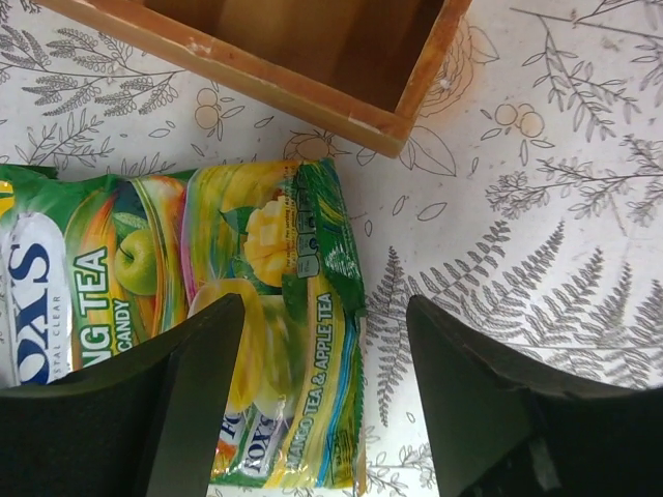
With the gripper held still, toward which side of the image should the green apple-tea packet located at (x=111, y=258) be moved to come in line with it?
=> right
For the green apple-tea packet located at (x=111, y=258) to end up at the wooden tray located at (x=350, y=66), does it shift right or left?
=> right
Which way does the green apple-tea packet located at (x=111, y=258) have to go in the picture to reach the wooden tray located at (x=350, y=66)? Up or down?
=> up
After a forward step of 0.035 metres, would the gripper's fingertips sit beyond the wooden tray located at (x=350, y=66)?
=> no
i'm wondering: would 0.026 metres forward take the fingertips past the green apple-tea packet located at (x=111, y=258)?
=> yes
